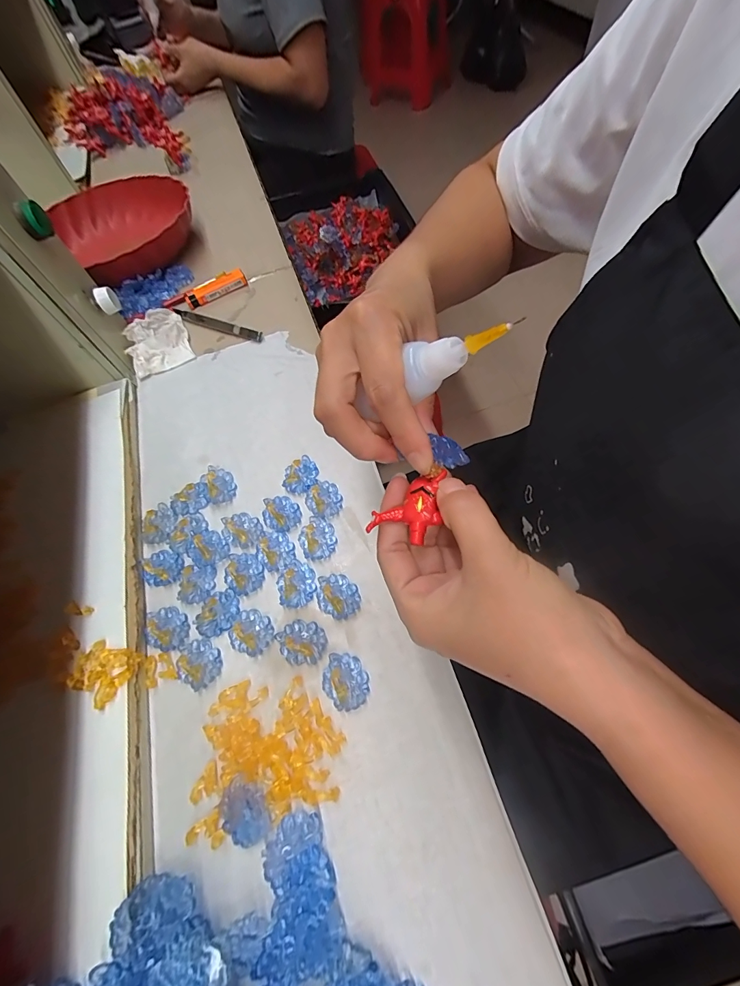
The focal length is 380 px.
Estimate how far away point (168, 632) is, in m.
0.299
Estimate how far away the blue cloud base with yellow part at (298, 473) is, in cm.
35.4
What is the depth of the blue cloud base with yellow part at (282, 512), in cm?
34.0
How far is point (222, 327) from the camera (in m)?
0.462
